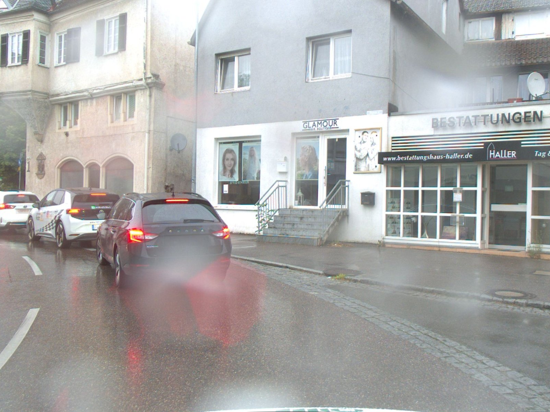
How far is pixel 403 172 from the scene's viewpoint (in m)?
15.4

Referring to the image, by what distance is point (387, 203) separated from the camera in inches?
621

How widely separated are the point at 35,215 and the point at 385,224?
10.4m

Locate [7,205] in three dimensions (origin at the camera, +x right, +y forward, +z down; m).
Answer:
(-9.01, 18.93, -0.01)

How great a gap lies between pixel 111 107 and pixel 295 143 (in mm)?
9841

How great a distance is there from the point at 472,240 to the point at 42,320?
1095cm

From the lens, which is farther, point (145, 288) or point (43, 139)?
point (43, 139)

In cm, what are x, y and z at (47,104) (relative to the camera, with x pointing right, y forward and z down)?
(-1075, 2650, -456)

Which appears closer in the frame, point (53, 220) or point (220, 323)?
point (220, 323)

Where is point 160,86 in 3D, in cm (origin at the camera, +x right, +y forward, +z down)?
(-456, 2220, -455)

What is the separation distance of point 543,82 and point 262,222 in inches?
503

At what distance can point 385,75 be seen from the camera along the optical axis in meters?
16.2

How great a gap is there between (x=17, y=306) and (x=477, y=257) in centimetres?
1077

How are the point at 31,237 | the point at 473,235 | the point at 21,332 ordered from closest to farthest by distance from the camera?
the point at 21,332 → the point at 473,235 → the point at 31,237

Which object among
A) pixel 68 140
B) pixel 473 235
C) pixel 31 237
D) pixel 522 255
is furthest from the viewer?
pixel 68 140

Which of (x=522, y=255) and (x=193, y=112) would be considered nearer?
(x=522, y=255)

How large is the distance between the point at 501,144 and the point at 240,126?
889 centimetres

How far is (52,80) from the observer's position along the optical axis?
26.1 m

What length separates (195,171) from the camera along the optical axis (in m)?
20.1

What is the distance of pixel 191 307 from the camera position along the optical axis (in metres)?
8.16

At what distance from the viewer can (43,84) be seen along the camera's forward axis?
85.3ft

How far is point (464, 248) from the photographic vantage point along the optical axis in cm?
1439

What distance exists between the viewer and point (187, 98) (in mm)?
23888
